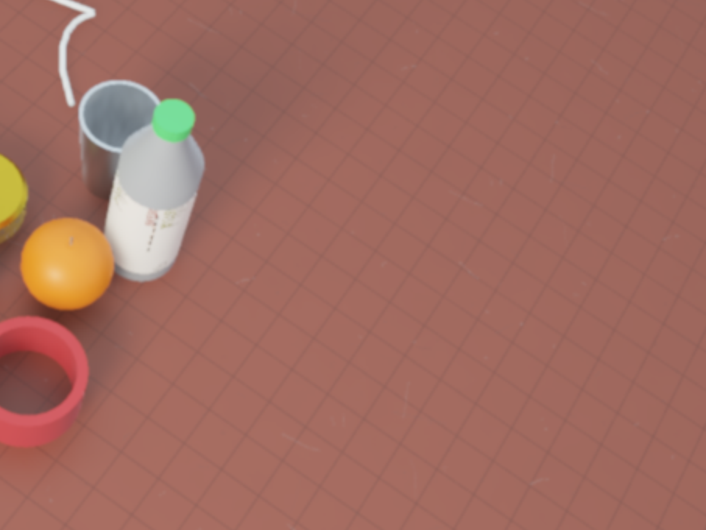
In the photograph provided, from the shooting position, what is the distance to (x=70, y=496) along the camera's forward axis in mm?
997

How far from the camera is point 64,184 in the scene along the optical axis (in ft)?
3.69

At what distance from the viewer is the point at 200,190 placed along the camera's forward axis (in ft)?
3.81

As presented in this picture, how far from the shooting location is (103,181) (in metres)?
1.09

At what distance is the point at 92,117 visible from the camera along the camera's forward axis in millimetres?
1089

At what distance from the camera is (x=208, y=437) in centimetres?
105.2

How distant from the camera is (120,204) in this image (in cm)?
101.2

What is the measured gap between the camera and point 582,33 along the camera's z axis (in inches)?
54.27

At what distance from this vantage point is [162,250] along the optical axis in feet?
3.47
